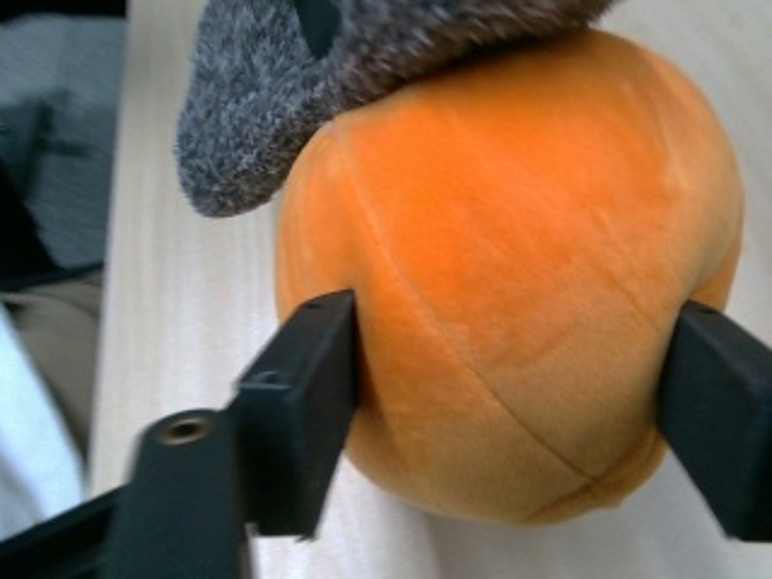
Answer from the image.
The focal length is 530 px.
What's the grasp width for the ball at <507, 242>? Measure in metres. roughly 0.071 m
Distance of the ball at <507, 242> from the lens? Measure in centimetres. The depth is 7.9 cm.
